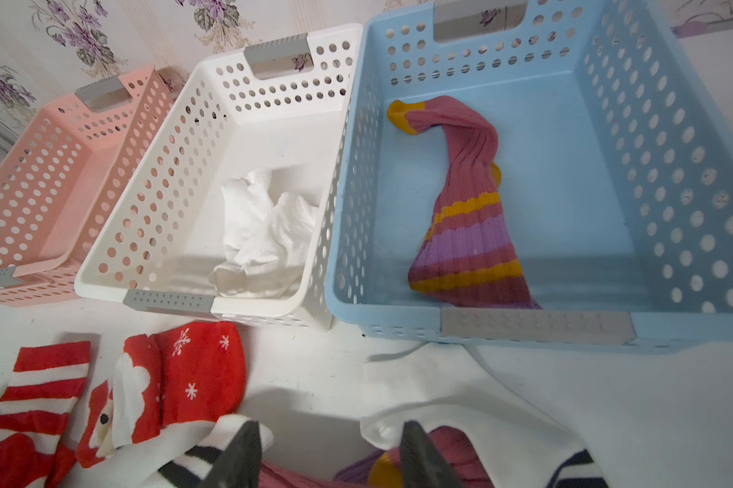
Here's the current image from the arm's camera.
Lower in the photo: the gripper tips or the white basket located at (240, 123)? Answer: The gripper tips
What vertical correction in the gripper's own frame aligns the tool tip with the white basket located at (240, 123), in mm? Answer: Up: 55mm
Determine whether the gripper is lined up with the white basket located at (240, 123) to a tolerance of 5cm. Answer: No
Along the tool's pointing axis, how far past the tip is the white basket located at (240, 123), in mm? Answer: Approximately 408mm
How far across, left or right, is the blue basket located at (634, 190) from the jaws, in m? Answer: Right: 0.223m
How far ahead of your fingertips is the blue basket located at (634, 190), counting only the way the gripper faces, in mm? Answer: Approximately 162mm
